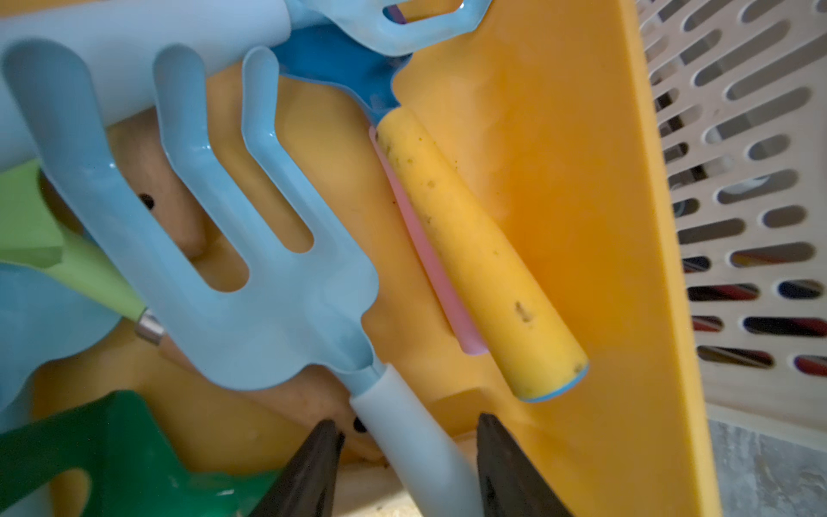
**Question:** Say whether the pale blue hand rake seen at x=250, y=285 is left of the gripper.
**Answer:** yes

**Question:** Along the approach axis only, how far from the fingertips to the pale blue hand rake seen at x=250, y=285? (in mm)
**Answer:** around 17 mm

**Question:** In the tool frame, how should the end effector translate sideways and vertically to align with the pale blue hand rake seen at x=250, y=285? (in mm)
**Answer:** 49 mm left; 41 mm up

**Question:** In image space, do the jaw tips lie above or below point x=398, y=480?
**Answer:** above

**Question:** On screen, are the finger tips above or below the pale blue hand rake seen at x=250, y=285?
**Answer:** below

